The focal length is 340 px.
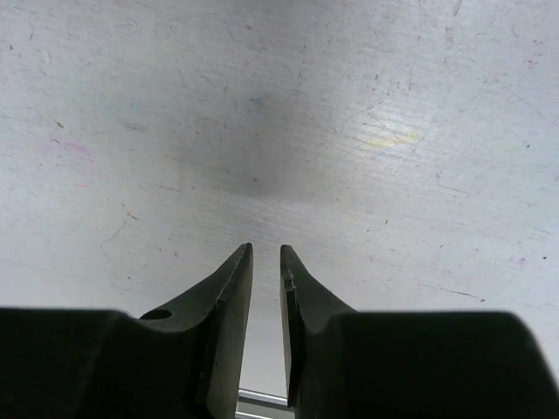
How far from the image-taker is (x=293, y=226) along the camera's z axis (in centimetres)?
18.4

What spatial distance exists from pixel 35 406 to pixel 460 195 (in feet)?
0.578

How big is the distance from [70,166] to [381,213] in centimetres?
16.1

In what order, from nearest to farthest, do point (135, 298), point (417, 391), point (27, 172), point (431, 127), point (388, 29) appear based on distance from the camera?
1. point (417, 391)
2. point (388, 29)
3. point (431, 127)
4. point (27, 172)
5. point (135, 298)

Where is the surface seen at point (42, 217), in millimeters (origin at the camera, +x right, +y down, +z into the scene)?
(-137, 2, 196)

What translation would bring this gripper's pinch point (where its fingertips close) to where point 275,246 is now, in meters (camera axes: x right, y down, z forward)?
(0.004, 0.001, 0.044)

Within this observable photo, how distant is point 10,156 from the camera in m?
0.174

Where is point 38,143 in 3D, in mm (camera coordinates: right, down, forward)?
(-120, -35, 168)

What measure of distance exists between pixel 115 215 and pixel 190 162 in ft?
0.194

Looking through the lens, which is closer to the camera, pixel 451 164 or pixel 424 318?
pixel 424 318

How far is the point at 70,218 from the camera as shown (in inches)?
7.63

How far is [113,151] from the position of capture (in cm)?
16.7

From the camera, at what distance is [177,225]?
0.190m

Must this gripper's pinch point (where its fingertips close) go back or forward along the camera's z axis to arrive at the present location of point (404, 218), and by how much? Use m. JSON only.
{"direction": "forward", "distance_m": 0.026}

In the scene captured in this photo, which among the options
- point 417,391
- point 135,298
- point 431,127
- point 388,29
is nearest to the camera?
point 417,391

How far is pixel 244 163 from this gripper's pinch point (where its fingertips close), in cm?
4.5

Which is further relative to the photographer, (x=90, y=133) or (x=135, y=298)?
(x=135, y=298)

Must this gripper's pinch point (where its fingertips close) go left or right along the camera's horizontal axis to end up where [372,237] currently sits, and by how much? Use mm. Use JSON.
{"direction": "right", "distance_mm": 56}

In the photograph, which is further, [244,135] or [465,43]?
[244,135]

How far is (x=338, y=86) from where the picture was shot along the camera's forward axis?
5.55 inches

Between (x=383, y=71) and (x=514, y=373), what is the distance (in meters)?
0.130

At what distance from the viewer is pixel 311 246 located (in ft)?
0.626

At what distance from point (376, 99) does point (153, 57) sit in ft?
0.310

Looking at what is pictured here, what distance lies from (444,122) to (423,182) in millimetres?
29

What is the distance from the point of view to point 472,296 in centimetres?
20.2

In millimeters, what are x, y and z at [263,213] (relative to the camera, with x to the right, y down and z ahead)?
(-9, -1, 181)

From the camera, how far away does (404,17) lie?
12.5cm
